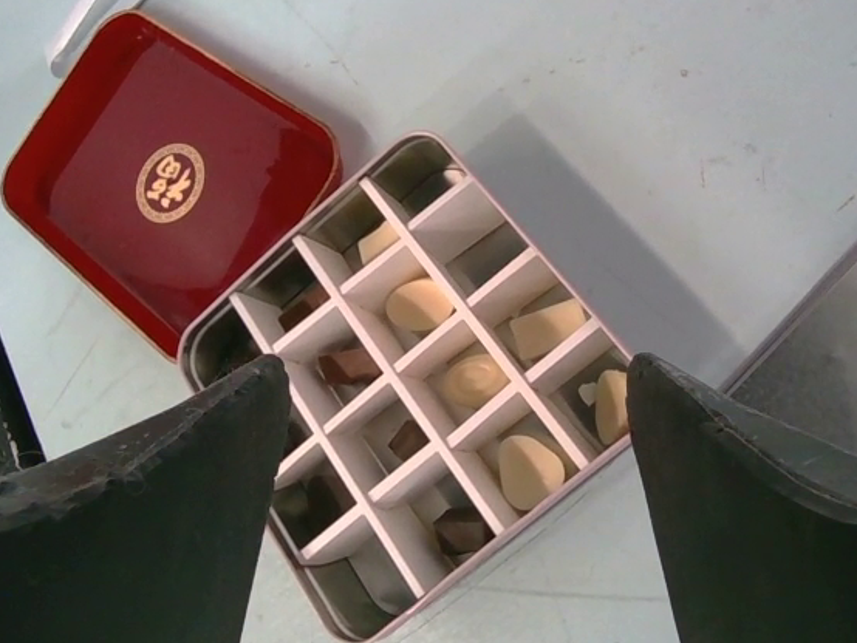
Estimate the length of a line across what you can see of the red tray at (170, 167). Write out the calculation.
Real span ≈ 17.5 cm
Edges: (72, 267), (245, 78)
Span in pixels = √((245 - 72)² + (267 - 78)²) = 256 px
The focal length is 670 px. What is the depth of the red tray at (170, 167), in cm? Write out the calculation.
Depth = focal length × real span / span in pixels = 670 × 17.5 / 256 = 45.8 cm
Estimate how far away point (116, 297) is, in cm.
42.9
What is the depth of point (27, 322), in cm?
46.4
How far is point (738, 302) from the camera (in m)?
0.32
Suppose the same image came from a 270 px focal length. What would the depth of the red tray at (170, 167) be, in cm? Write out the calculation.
Depth = focal length × real span / span in pixels = 270 × 17.5 / 256 = 18.5 cm
